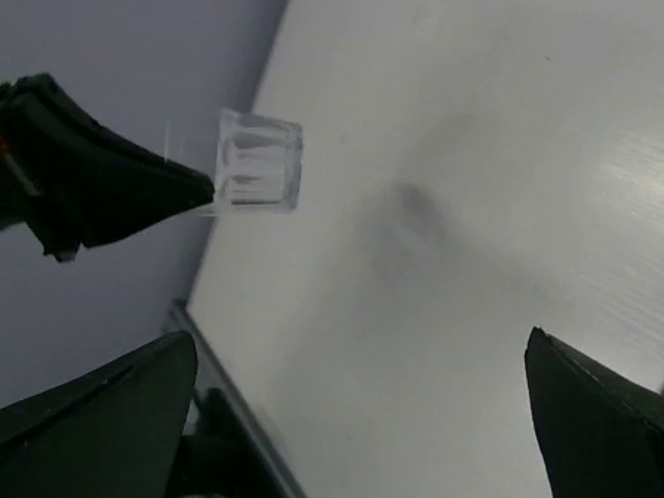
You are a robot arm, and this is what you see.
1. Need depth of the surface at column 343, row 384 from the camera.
In camera coordinates, the surface at column 343, row 384 has a depth of 52.0 cm.
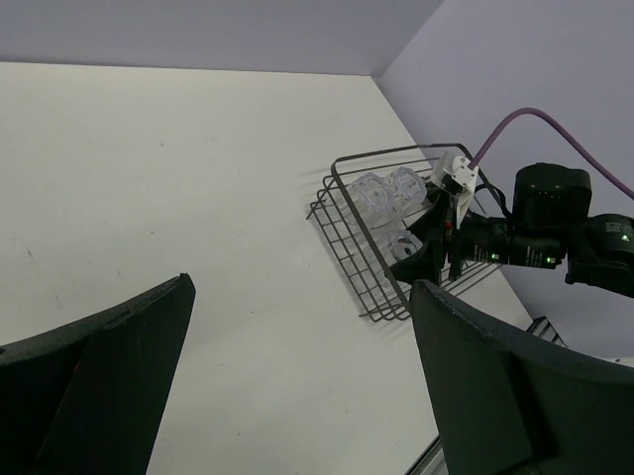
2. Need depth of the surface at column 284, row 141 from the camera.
In camera coordinates, the surface at column 284, row 141 has a depth of 69.1 cm.
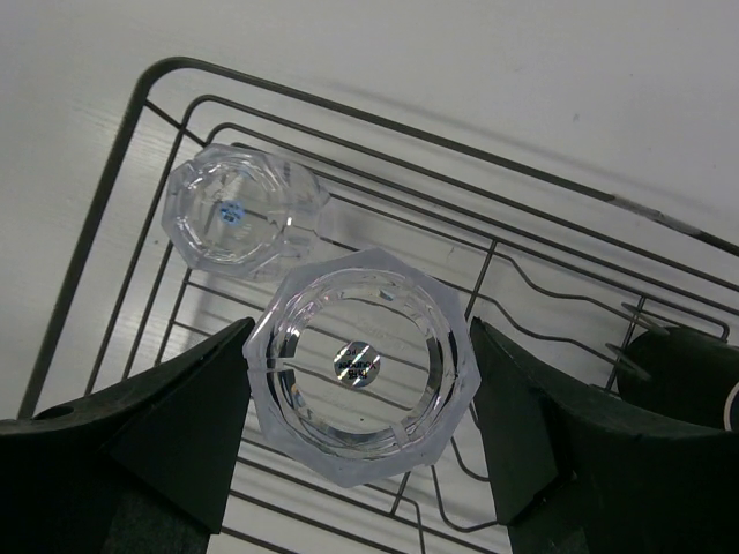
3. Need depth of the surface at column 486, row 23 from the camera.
In camera coordinates, the surface at column 486, row 23 has a depth of 32.3 cm.
